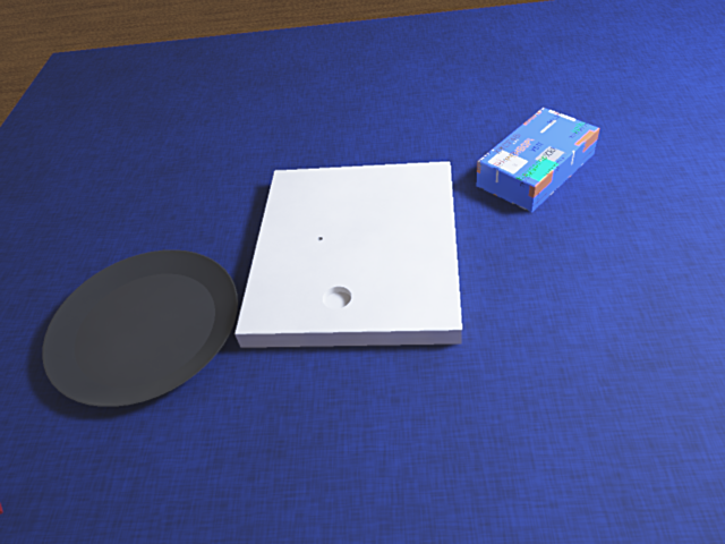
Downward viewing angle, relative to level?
47°.
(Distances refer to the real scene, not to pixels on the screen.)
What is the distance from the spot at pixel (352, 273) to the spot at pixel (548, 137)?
0.212 m.
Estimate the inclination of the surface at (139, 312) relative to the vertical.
90°.
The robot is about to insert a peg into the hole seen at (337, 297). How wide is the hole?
0.021 m.
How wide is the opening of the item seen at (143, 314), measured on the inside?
0.142 m.
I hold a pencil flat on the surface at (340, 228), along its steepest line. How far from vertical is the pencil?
90°.
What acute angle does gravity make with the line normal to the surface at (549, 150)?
0°.
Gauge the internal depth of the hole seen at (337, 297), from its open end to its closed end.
0.007 m.
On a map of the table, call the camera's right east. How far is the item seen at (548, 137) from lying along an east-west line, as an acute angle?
46°.
